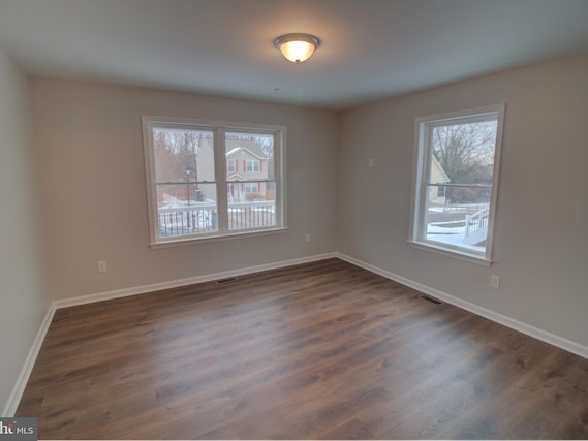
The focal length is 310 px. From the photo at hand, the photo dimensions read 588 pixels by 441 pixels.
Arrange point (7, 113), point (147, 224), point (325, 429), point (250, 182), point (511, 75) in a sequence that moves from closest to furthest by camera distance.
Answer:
point (325, 429), point (7, 113), point (511, 75), point (147, 224), point (250, 182)

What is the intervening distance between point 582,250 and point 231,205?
358 cm

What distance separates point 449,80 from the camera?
304 cm

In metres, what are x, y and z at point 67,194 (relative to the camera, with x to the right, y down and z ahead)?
(-2.30, -0.26, 3.19)

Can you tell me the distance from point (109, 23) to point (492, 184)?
129 inches

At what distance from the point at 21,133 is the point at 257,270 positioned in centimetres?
290

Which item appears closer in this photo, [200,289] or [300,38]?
[300,38]

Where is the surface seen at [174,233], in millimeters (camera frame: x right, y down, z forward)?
(-1479, 166, 3862)

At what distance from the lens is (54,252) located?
3214mm

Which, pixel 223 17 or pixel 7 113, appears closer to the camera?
pixel 223 17

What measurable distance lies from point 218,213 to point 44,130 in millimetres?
1933

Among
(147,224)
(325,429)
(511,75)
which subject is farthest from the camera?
(147,224)

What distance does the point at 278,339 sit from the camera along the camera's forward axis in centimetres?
269

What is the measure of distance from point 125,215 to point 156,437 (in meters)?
2.45

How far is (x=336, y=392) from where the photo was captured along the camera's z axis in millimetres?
2044

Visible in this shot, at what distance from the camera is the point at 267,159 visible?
4402 mm

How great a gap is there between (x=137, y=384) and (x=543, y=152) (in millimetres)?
3568

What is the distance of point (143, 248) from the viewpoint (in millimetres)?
3630

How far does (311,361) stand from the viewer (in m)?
2.38

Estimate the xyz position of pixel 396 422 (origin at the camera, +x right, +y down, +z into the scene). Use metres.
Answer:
(0.59, 1.17, 1.80)

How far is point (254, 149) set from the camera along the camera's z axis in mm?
4266

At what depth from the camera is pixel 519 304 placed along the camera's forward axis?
2817 millimetres

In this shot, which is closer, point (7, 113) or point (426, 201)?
point (7, 113)
